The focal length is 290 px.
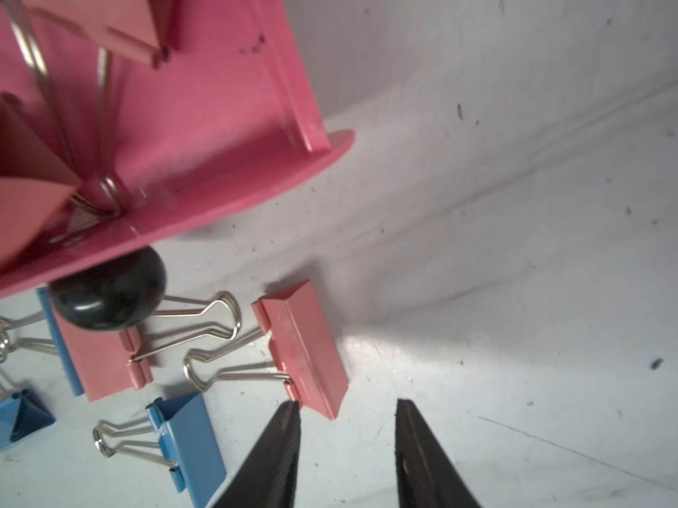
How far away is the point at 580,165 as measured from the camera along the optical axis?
0.096m

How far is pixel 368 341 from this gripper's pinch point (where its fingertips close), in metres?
0.035

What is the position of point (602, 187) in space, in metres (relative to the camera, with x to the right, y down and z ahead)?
(0.091, -0.022, 0.096)

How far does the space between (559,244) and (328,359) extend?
0.327 feet

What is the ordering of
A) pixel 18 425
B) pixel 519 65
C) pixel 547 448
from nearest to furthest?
pixel 519 65 < pixel 547 448 < pixel 18 425

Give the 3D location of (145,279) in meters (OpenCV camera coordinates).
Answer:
(-0.065, 0.008, 0.098)

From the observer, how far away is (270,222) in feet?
0.401

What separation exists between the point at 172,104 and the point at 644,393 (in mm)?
192

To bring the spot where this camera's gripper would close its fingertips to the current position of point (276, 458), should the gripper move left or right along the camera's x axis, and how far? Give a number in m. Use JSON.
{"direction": "left", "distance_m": 0.019}

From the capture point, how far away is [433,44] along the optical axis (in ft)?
0.319

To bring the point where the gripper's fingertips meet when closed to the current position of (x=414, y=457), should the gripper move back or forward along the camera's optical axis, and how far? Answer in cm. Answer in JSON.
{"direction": "back", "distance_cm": 2.5}

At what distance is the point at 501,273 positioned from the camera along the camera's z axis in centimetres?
10.8

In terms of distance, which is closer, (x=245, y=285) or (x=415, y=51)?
(x=415, y=51)

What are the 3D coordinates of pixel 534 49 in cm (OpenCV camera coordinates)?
(6.5, -6.3, 9.2)

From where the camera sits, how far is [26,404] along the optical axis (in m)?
0.173

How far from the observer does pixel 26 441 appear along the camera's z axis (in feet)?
0.611

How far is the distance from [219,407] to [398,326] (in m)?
0.103

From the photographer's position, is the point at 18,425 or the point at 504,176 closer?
the point at 504,176

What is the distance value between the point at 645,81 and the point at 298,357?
149 millimetres

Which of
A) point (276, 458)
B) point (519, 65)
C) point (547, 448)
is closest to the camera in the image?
point (276, 458)

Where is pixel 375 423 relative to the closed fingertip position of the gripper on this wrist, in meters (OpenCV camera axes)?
(0.013, 0.023, 0.038)

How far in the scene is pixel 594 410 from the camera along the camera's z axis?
11.1 cm

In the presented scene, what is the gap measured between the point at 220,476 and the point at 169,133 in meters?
0.159

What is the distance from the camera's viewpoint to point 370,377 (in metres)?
0.129

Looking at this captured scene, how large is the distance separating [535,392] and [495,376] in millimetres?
16

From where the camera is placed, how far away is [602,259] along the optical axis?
100 millimetres

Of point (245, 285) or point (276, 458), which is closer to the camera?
point (276, 458)
